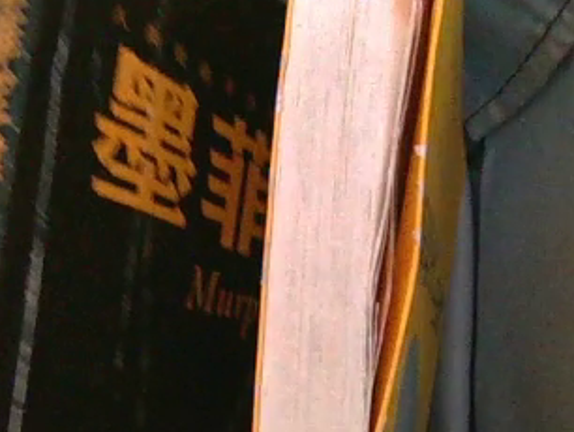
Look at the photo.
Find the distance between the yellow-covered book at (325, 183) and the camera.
Seen from the camera, the yellow-covered book at (325, 183) lies at a depth of 8.2 cm.
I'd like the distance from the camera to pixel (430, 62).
The image puts pixel (430, 62) at a depth of 8.5 cm.
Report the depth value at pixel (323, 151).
Along the camera's viewing axis, pixel (323, 151) is 8.2 cm out.
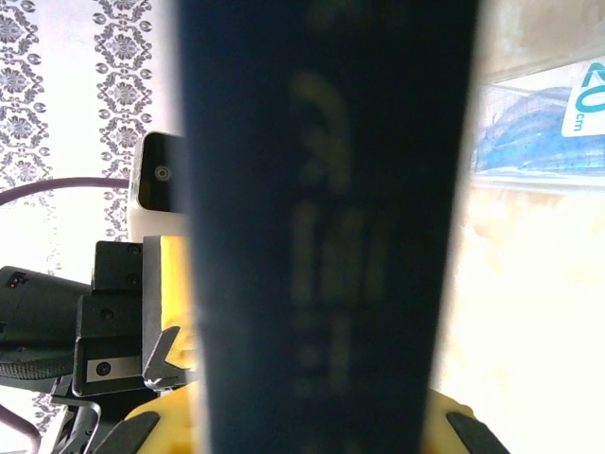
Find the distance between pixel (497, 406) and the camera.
Seen from the camera, pixel (497, 406) lies at a depth of 28.7 cm.
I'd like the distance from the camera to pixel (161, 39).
The image puts pixel (161, 39) at a depth of 50.2 cm.
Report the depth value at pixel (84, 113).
Along the camera's viewing axis, pixel (84, 113) is 51.0 cm out.
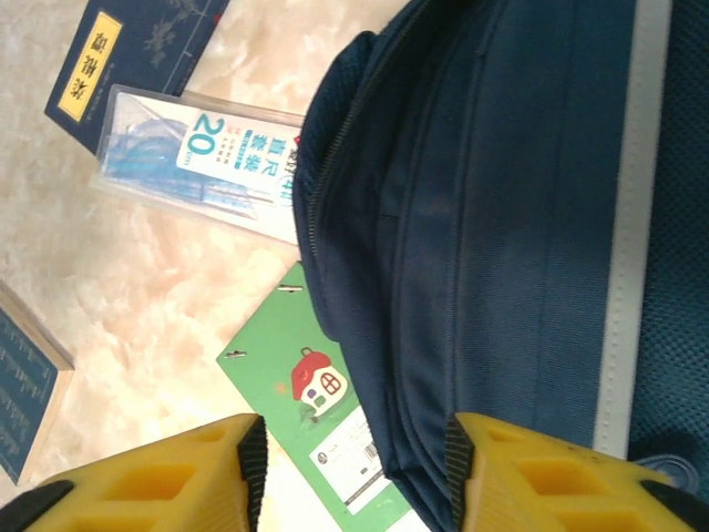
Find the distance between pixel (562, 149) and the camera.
Seen from the camera, pixel (562, 149) lies at a depth of 15.1 cm.
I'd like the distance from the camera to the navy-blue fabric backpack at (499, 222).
The image puts the navy-blue fabric backpack at (499, 222) at a depth of 16.3 cm.
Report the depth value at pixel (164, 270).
Along the camera's viewing axis, pixel (164, 270) is 34.2 cm out.
